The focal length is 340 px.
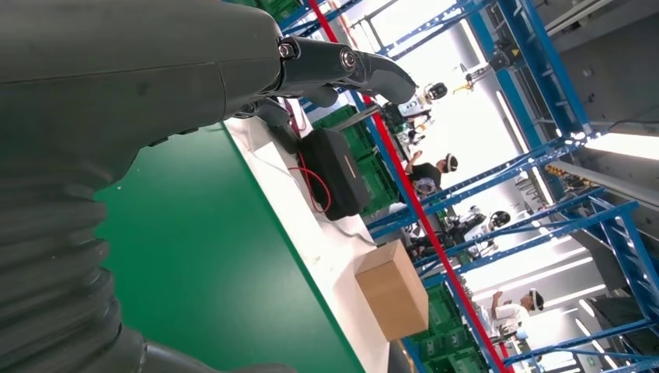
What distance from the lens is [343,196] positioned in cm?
86.2
